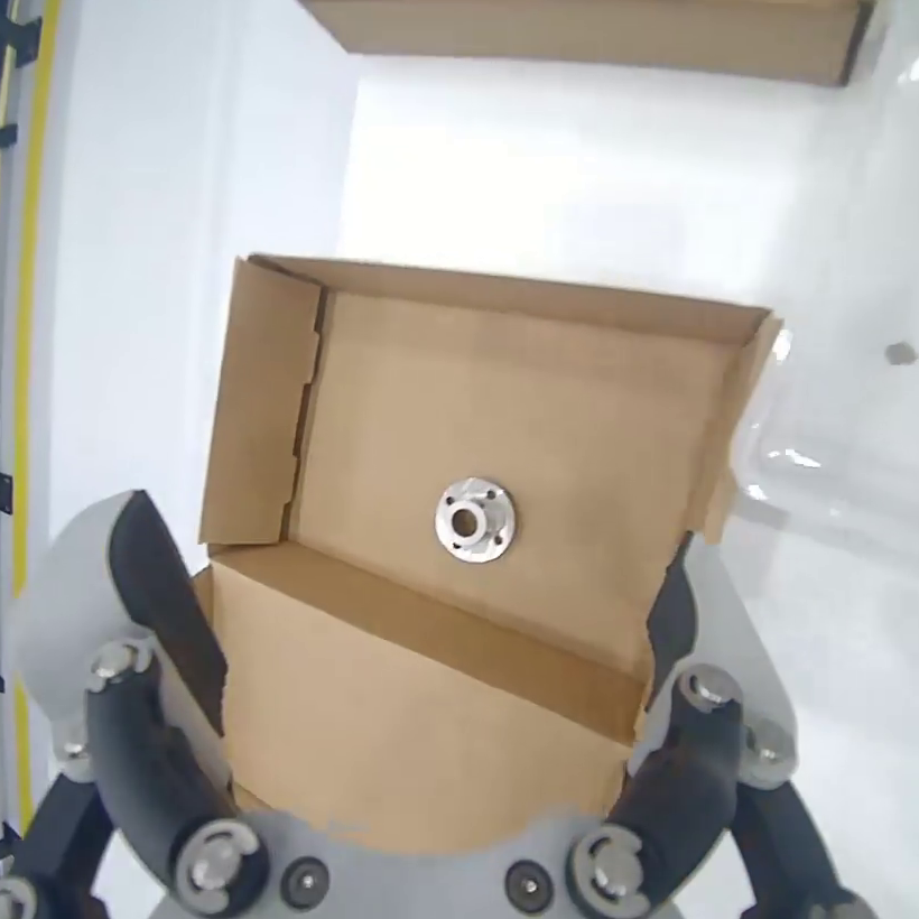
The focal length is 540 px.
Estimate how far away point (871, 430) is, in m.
0.25
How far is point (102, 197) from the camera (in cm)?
109.7
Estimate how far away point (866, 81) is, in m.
0.23
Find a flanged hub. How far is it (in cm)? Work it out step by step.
Position in the image: (475, 522)
Edge pixels: (471, 563), (479, 478)
Apparent size = √((479 − 471)² + (563 − 478)²) = 85 px
Real size ≈ 5.3 cm
Depth = focal length × real size / apparent size = 540 × 5.3 / 85 = 33.7 cm
